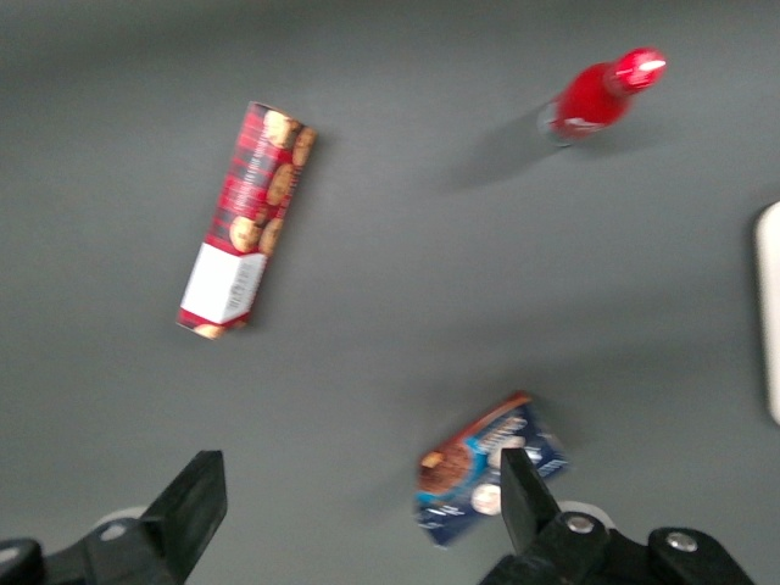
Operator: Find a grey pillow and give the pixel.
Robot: This image doesn't seem to have a grey pillow in it.
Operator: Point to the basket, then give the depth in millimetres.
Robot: The camera can't see the basket from here.
